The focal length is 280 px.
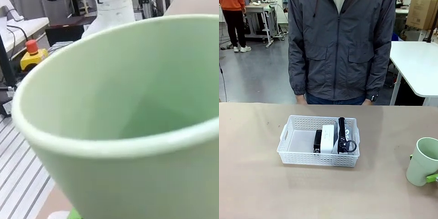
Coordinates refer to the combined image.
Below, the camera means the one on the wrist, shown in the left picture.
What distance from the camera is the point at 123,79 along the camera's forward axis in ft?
0.381

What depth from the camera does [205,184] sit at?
5.6 centimetres

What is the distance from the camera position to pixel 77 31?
216.9cm

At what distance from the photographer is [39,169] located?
1.651 feet

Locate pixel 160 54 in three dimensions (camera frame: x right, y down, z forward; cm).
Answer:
(2.1, -2.3, 11.3)

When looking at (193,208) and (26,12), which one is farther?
(26,12)

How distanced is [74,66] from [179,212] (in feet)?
0.211

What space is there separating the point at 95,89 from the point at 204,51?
0.047 metres

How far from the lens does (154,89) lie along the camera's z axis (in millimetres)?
121

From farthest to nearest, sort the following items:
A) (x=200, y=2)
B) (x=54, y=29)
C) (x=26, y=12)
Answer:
(x=26, y=12) → (x=54, y=29) → (x=200, y=2)

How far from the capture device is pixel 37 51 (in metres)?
0.880

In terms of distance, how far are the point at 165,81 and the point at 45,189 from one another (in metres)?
0.395

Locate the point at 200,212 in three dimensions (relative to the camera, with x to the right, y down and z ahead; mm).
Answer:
(22, 26, 63)

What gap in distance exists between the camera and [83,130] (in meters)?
0.108

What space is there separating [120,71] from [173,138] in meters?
0.068

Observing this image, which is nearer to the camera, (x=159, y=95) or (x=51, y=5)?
(x=159, y=95)

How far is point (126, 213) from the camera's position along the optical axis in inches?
2.57

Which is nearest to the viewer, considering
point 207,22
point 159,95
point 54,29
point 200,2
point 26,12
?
point 207,22

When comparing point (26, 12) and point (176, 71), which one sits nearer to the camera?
point (176, 71)

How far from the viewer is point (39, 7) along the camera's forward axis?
382.6cm

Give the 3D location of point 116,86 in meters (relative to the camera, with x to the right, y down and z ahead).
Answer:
(0.003, -0.010, 0.116)

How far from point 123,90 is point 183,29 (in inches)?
1.43

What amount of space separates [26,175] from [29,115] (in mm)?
456
